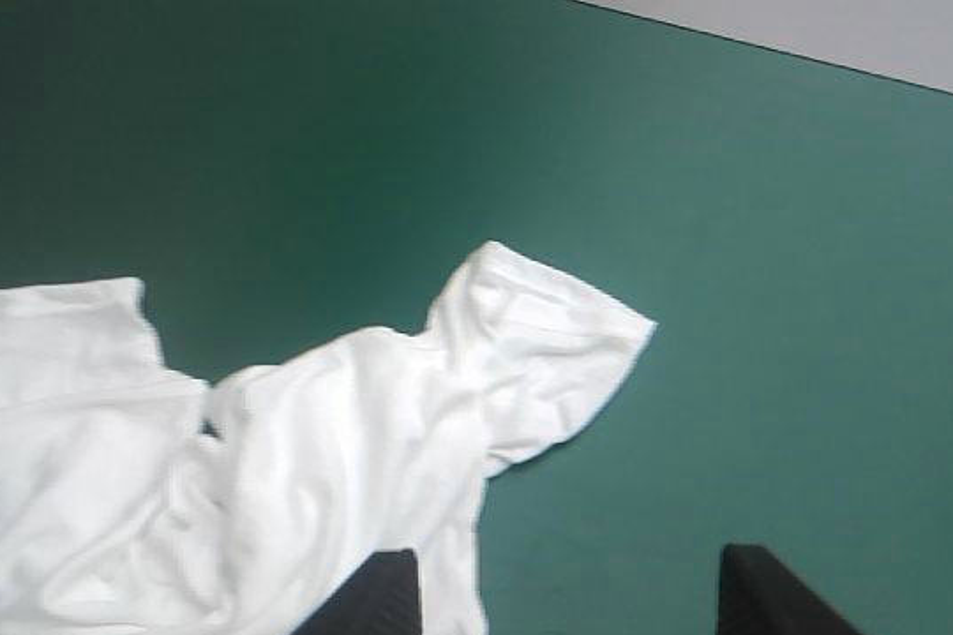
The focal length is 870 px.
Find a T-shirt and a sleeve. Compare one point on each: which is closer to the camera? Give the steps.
T-shirt: pixel (177, 517), depth ≈ 45.8 cm
Sleeve: pixel (542, 343), depth ≈ 51.2 cm
Depths: 45.8 < 51.2
Closer: T-shirt
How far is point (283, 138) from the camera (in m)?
0.580
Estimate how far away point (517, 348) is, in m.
0.511
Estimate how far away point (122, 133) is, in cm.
57.6
